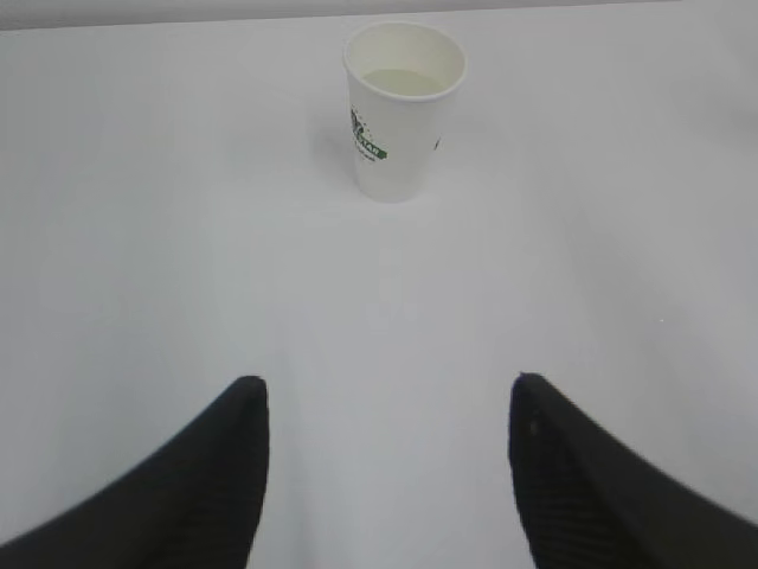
**Can you estimate how wide the white paper cup actually is, in centimetres?**
7.0

**Range to the white paper cup, in centimetres?**
38.3

**Along its longest axis, how long is the white paper cup, in centimetres?**
12.6

